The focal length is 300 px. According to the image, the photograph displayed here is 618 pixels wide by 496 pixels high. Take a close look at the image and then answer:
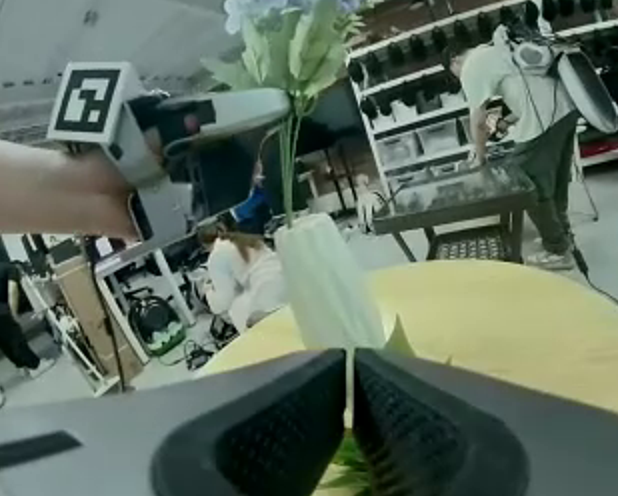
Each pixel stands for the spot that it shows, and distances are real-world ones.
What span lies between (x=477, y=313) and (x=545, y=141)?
126.2 cm

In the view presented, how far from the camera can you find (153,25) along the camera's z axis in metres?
2.632

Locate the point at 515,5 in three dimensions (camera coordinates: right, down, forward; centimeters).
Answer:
(181.4, -217.8, 180.2)

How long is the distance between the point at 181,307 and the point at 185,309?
3.6 cm

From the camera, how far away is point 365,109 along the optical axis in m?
2.886

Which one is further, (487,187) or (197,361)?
(197,361)

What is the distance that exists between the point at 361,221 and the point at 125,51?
343.2 cm

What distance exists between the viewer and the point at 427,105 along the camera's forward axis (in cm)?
263.6

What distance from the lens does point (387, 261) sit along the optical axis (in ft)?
7.877

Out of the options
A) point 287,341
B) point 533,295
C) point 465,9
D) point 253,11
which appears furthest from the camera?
point 465,9

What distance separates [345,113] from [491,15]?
6.257 ft

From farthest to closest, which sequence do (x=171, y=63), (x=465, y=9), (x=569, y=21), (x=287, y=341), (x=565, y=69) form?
(x=171, y=63) → (x=465, y=9) → (x=569, y=21) → (x=565, y=69) → (x=287, y=341)

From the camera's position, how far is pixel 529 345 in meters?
0.283

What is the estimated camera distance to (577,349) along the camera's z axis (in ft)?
0.793

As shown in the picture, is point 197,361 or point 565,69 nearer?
point 565,69

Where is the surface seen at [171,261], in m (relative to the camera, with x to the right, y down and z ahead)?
(-1.363, 0.147, 2.946)

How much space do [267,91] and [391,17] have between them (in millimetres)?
3745

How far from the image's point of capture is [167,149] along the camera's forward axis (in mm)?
220

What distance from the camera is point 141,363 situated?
2124mm

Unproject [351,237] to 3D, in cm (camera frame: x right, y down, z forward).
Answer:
(45.1, -11.6, 325.2)

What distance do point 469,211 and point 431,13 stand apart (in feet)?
8.913

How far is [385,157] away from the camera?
301.1cm
